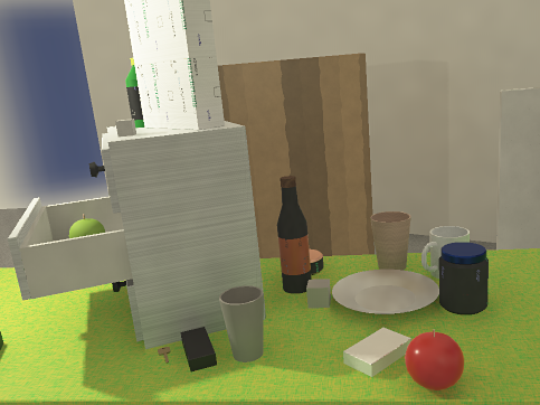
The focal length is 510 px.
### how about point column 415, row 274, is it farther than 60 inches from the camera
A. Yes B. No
B

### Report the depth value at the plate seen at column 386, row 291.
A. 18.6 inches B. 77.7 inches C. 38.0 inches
C

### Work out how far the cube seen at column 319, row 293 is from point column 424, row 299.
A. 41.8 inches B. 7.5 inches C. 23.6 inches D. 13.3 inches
B

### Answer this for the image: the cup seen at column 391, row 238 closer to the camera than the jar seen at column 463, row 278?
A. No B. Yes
A

